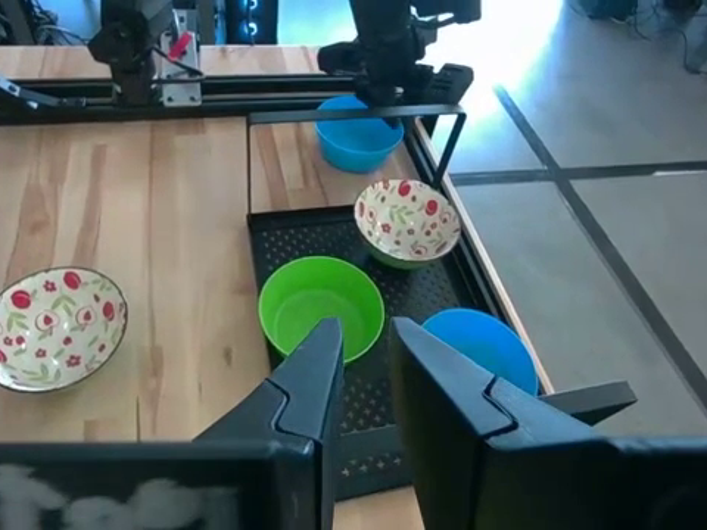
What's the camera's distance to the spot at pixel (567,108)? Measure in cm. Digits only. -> 244.0
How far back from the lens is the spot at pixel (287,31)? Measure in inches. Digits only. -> 95.7
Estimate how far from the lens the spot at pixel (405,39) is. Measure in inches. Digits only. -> 19.9
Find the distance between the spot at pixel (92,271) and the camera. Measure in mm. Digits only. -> 432
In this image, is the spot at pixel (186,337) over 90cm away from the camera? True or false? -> false
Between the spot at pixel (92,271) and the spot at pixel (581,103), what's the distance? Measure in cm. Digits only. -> 262.3
